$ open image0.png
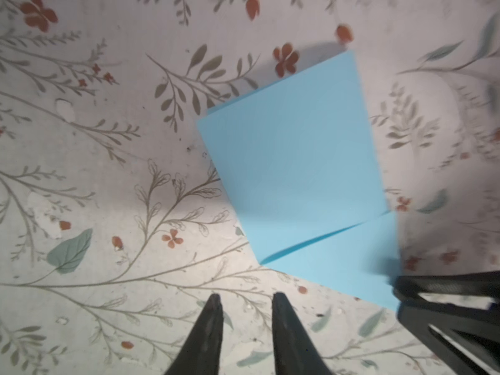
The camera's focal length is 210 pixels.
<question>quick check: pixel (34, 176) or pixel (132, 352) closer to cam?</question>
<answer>Pixel (34, 176).</answer>
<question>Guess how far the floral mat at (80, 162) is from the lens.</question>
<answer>118 millimetres.</answer>
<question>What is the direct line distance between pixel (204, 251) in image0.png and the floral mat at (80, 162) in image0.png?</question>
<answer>87 millimetres.</answer>
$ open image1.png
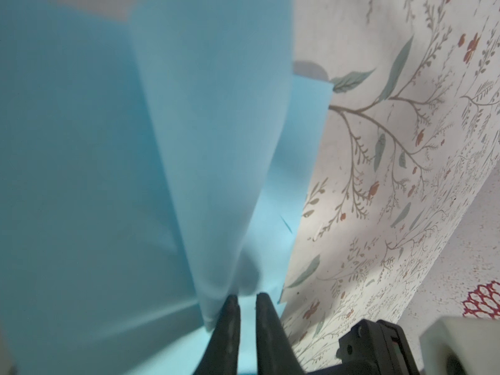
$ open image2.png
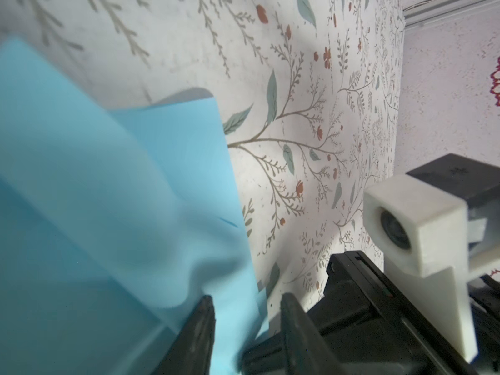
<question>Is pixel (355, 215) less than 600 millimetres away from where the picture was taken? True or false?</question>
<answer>True.</answer>
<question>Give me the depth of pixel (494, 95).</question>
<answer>483 millimetres.</answer>
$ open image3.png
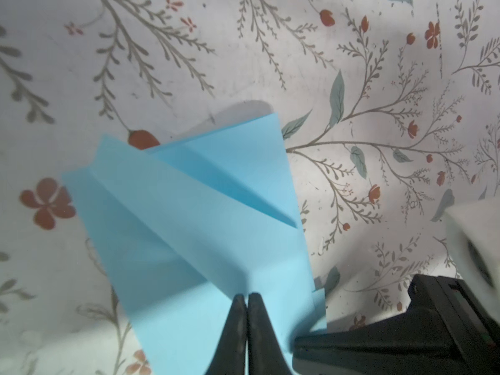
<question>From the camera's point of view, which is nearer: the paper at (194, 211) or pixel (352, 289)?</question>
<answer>The paper at (194, 211).</answer>
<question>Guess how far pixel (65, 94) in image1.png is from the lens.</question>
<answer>39 millimetres.</answer>
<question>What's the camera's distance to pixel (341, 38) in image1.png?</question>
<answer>73 millimetres.</answer>
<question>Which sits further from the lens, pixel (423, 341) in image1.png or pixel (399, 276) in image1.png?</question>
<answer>Pixel (399, 276) in image1.png.</answer>
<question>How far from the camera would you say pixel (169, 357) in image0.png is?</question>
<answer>152 millimetres.</answer>
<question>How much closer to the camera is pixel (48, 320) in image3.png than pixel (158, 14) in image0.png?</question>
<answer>27 millimetres.</answer>
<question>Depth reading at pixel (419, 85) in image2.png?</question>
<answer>560 millimetres.</answer>
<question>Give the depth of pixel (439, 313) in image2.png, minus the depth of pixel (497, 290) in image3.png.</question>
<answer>37 millimetres.</answer>
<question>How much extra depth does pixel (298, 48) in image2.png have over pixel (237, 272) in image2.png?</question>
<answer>32 millimetres.</answer>
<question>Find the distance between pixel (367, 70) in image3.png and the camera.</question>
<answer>127 millimetres.</answer>
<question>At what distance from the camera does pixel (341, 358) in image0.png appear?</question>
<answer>179 millimetres.</answer>
